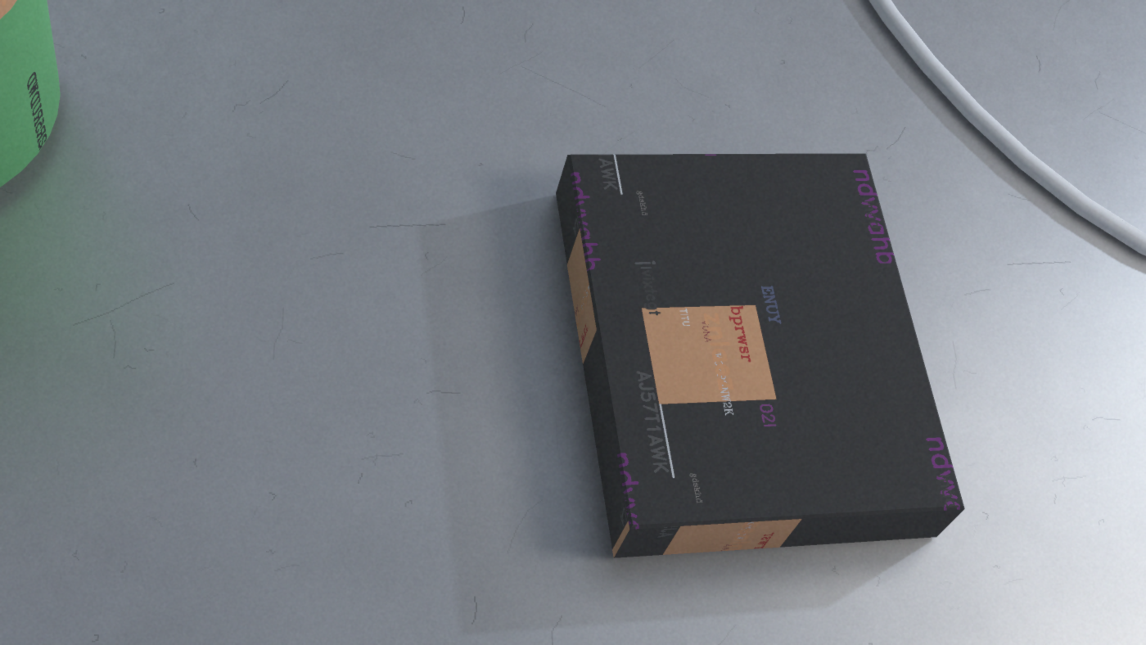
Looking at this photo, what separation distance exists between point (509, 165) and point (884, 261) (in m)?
0.118

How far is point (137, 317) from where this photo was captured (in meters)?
0.432

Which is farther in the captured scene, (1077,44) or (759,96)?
(1077,44)

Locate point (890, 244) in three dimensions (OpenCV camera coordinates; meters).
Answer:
(0.095, -0.023, 0.466)

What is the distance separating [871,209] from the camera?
1.546ft

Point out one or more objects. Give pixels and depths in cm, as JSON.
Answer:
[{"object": "box", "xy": [749, 354], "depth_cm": 43.7}]

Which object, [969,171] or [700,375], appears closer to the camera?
[700,375]

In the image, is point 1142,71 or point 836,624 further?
point 1142,71

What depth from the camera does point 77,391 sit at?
1.371 ft

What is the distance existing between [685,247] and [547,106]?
3.01 inches

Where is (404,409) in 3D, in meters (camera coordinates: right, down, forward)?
(-0.047, 0.024, 0.433)

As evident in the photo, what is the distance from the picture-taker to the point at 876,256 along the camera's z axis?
0.463 metres

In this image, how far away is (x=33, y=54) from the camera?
1.369ft

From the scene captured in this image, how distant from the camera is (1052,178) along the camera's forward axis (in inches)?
20.17

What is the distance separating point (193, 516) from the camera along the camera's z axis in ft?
1.333

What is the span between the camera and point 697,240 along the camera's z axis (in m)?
0.453

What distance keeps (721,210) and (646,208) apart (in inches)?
0.90

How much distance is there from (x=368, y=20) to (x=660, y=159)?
0.358ft
